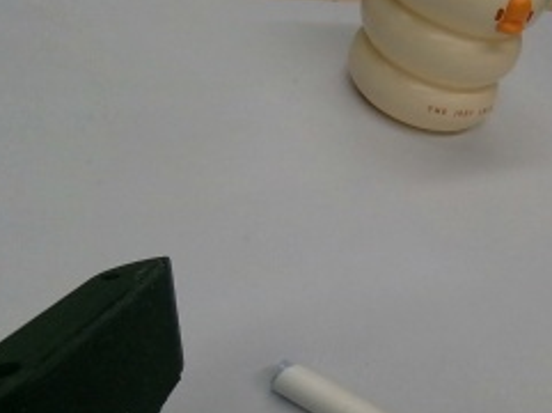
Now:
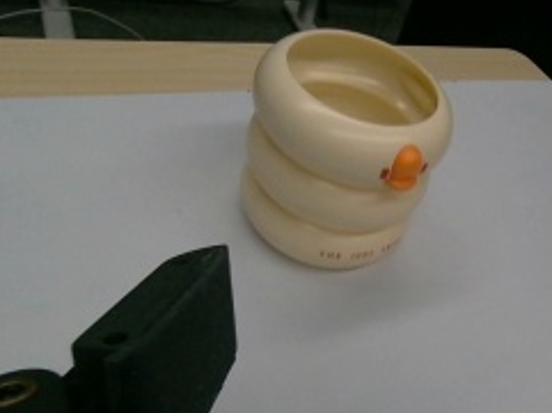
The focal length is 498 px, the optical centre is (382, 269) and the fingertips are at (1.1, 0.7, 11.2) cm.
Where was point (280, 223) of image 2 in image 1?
[390, 83]
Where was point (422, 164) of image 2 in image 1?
[529, 10]
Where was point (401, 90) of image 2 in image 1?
out of view
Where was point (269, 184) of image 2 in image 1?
[381, 41]
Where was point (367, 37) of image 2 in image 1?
out of view
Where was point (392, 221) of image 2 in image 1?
[492, 81]
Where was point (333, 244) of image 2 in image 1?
[439, 100]
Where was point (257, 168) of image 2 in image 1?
[370, 27]
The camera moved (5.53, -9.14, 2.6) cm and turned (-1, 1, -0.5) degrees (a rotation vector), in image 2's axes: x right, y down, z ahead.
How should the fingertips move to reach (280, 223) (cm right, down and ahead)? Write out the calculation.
Same point in image 1: (390, 83)
Lens distortion: small
Without the rotation = (390, 83) rotated by (1, -1, 0.5) degrees = (383, 73)
Shift in y = 73 - 223 = -150 px
Pixels from centre = 73 - 269 = -196 px
Depth = (focal length · move down - pixels from centre · move ahead) / shift = (498 · (-9.14) - (-196) · 2.6) / (-150) = (-4551.72 - (-509.6)) / (-150) = -4042.12 / (-150) = 26.9 cm
Right of the camera = (x - centre x) · depth / focal length = (280 - 382) · 26.9 / 498 = -5.5 cm
Down from the camera = (y - centre y) · depth / focal length = (223 - 269) · 26.9 / 498 = -2.5 cm
From the fingertips = (right, down, depth) - fingertips = (-5.5, -2.5, 26.9) - (1.1, 0.7, 11.2) = (-6.6, -3.2, 15.7) cm
Is that point where the fingertips would close? no
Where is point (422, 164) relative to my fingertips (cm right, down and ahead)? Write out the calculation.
Same point in image 1: (529, 10)
Lens distortion: small
Without the rotation = (529, 10) rotated by (1, -1, 0.5) degrees = (523, 1)
Shift in y = 1 - 164 = -163 px
Pixels from centre = 1 - 269 = -268 px
Depth = (focal length · move down - pixels from centre · move ahead) / shift = (498 · (-9.14) - (-268) · 2.6) / (-163) = (-4551.72 - (-696.8)) / (-163) = -3854.92 / (-163) = 23.6 cm
Right of the camera = (x - centre x) · depth / focal length = (422 - 382) · 23.6 / 498 = 1.9 cm
Down from the camera = (y - centre y) · depth / focal length = (164 - 269) · 23.6 / 498 = -5.0 cm
From the fingertips = (right, down, depth) - fingertips = (1.9, -5.0, 23.6) - (1.1, 0.7, 11.2) = (0.8, -5.7, 12.4) cm
Is that point where the fingertips would close? no
